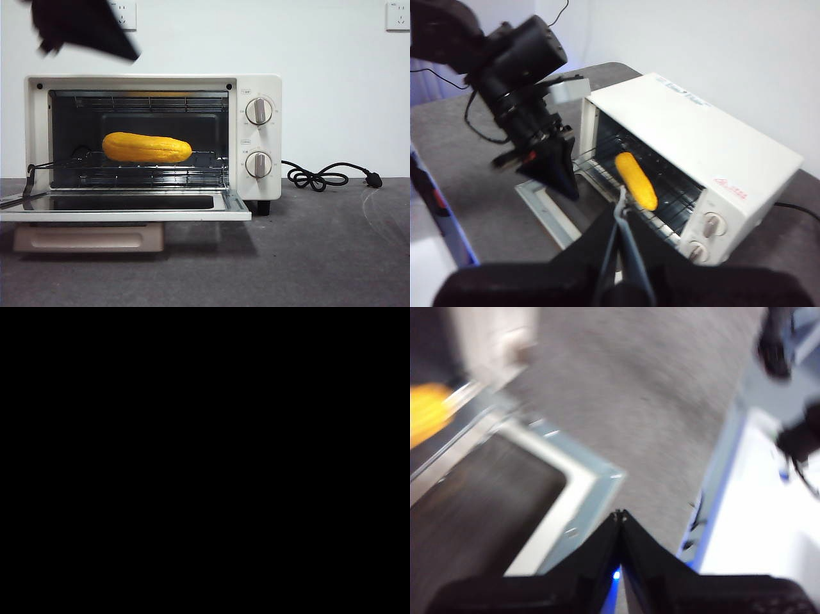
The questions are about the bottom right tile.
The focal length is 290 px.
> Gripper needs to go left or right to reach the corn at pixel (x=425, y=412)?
Left.
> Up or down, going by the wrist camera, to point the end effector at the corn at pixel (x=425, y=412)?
Up.
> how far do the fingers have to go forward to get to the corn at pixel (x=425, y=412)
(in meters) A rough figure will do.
0.09 meters.
